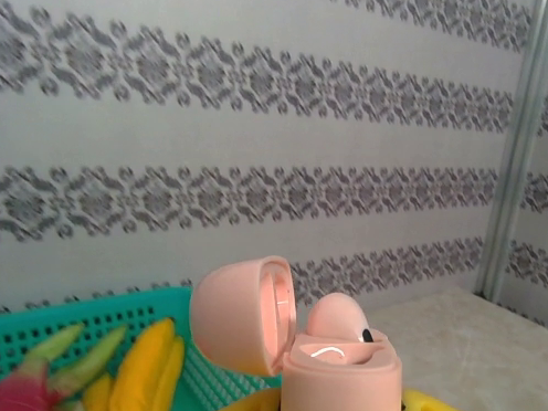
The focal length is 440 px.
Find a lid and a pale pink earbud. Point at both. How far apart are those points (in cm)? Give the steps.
Lid: at (244, 307), depth ≈ 7.7 cm
Pale pink earbud: at (337, 316), depth ≈ 9.0 cm
Difference across the image ≈ 1.7 cm
Depth difference = 9.0 − 7.7 = 1.3 cm
Total distance = √(difference across the image² + depth difference²) = √(1.7² + 1.3²) = 2.1 cm
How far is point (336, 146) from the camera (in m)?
0.59
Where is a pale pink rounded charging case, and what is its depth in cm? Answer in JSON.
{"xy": [341, 381], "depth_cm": 6.6}
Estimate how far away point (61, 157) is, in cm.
40.7
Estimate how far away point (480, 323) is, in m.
0.72
